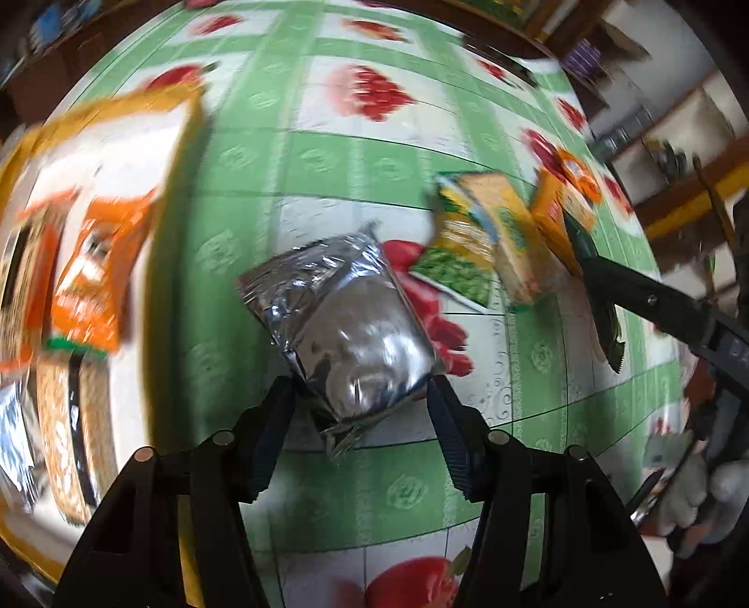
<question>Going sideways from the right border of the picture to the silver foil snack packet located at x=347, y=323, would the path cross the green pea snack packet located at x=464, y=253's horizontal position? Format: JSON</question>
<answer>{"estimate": "yes"}</answer>
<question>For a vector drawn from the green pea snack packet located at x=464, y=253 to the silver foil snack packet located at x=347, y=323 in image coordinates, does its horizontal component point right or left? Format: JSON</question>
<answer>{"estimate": "left"}</answer>
